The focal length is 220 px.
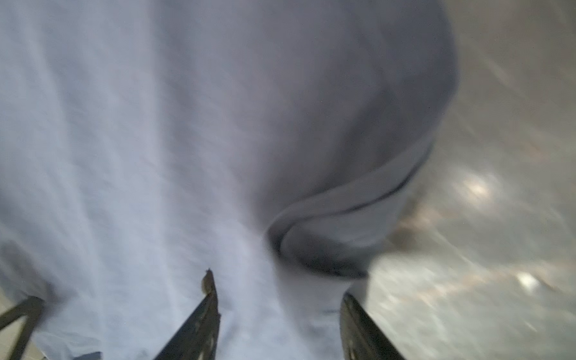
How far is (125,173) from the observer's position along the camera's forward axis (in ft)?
0.46

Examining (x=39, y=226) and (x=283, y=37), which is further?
(x=39, y=226)

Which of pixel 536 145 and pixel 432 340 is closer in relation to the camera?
pixel 536 145

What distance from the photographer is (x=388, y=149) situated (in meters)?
0.09

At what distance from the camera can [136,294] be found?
18.6cm

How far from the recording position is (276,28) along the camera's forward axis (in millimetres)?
87

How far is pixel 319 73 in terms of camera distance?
0.292ft

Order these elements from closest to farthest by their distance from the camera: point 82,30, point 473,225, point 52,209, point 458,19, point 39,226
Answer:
point 458,19 < point 473,225 < point 82,30 < point 52,209 < point 39,226

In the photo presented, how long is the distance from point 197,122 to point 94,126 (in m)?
0.08

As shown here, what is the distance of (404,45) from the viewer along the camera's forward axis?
7.9 centimetres

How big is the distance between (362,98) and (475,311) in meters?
0.11

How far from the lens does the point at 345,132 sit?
3.73 inches

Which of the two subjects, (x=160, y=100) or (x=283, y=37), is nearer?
(x=283, y=37)

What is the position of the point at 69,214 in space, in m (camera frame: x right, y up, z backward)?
(-0.190, -0.028, -0.181)

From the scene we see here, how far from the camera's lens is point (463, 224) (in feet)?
0.31

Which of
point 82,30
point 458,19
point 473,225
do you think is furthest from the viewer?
point 82,30

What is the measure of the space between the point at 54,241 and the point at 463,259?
33.0cm

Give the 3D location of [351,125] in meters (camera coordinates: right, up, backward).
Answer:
(0.027, 0.022, -0.093)

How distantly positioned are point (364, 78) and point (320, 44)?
21 mm

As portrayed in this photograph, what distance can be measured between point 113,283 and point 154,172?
0.446 ft

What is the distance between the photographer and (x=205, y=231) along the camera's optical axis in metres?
0.14

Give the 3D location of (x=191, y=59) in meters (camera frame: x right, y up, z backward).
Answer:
(-0.046, 0.053, -0.100)

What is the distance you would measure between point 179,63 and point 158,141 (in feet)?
0.14
